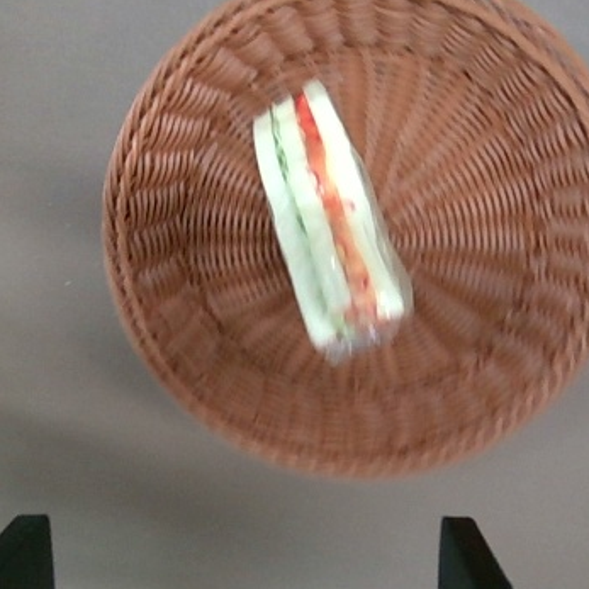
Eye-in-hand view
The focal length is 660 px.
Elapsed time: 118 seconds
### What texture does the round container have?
A woven texture

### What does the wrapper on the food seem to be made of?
Clear plastic

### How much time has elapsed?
118 seconds have elapsed.

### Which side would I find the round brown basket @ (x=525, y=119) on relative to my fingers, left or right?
Should be right.

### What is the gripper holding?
Nothing

